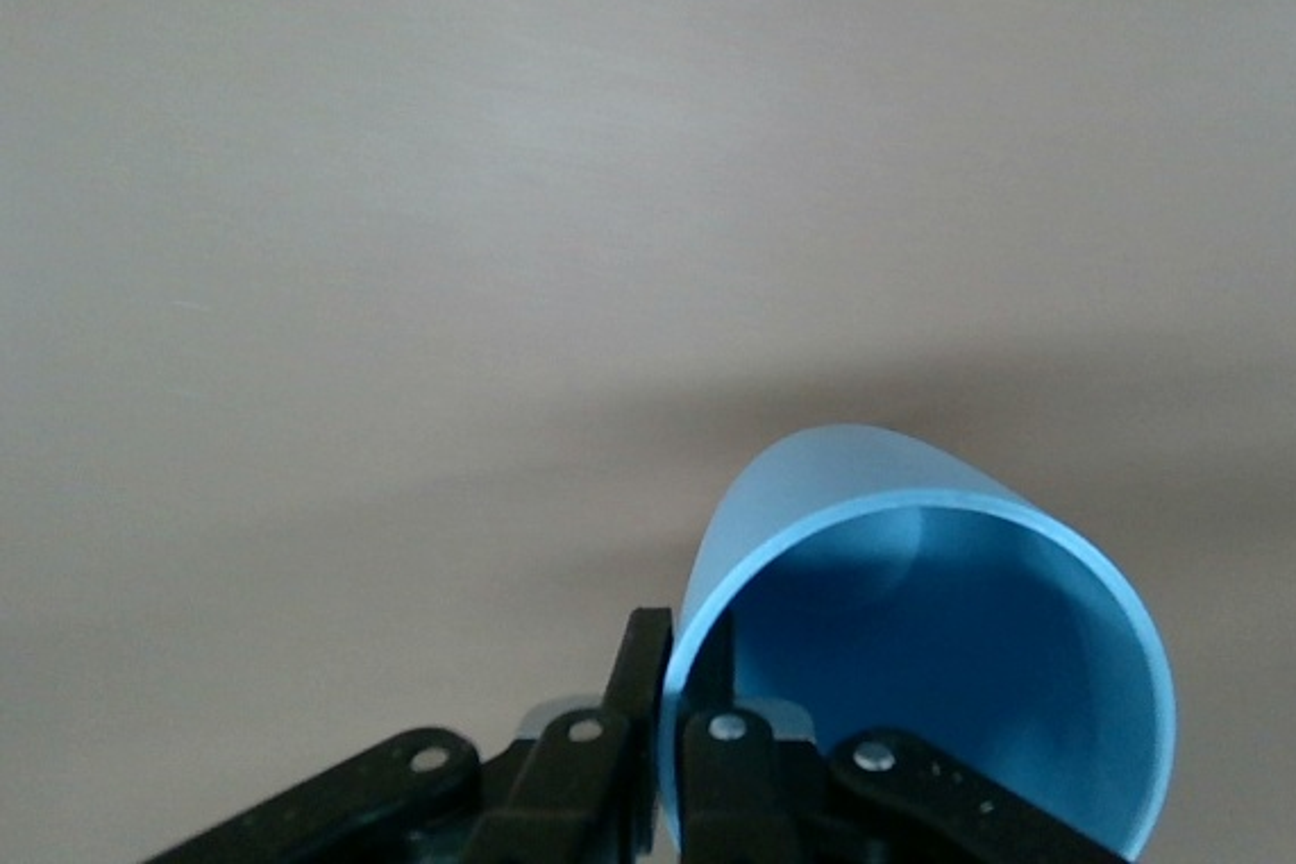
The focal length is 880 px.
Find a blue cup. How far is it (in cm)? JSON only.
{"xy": [899, 593], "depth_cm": 23.7}
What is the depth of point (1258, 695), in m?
0.354
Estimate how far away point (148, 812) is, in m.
0.353
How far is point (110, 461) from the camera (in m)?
0.333
